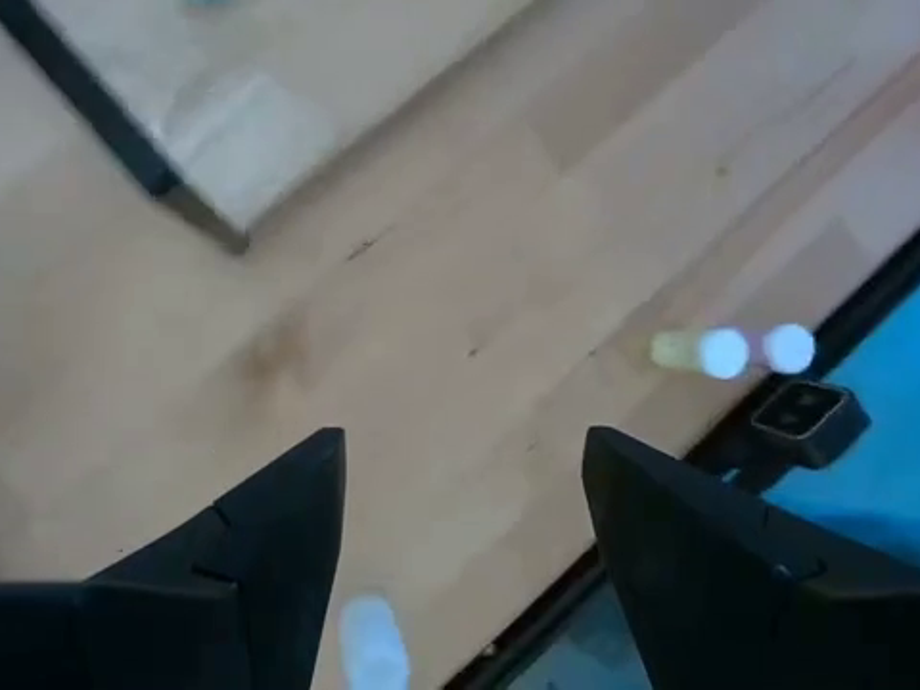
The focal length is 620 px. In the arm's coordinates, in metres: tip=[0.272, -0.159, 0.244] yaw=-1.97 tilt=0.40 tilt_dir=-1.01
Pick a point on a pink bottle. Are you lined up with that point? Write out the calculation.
Pink bottle: at (786, 347)
Going straight down, the gripper lands at: (320, 372)
Gap right in the picture ≈ 0.249 m
Gap up in the picture ≈ 0.015 m
Picture right, in the arm's axes = (cos(yaw), sin(yaw)) = (cos(-1.97), sin(-1.97)) = (-0.389, -0.921)
Picture up, in the arm's axes = (-sin(yaw), cos(yaw)) = (0.921, -0.389)
Move = gap right * picture right + gap up * picture up = 0.249 * (-0.389, -0.921) + 0.015 * (0.921, -0.389) = (-0.083, -0.235) m
New position = tip + move = (0.272, -0.159) + (-0.083, -0.235) = (0.189, -0.394) m
Distance to move = sqrt((-0.083)^2 + (-0.235)^2) = 0.249 m
Lined up (within 0.02 m)? 0.249 >= 0.02, so no
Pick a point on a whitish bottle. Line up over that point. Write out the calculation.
Whitish bottle: at (368, 643)
Going straight down, the gripper lands at: (320, 372)
Gap right in the picture ≈ 0.019 m
Gap up in the picture ≈ -0.137 m
Picture right, in the arm's axes = (cos(yaw), sin(yaw)) = (cos(-1.97), sin(-1.97)) = (-0.389, -0.921)
Picture up, in the arm's axes = (-sin(yaw), cos(yaw)) = (0.921, -0.389)
Move = gap right * picture right + gap up * picture up = 0.019 * (-0.389, -0.921) + (-0.137) * (0.921, -0.389) = (-0.134, 0.036) m
New position = tip + move = (0.272, -0.159) + (-0.134, 0.036) = (0.138, -0.123) m
Distance to move = sqrt((-0.134)^2 + 0.036^2) = 0.139 m
Lined up to begin with (within 0.02 m)? 0.139 >= 0.02, so no
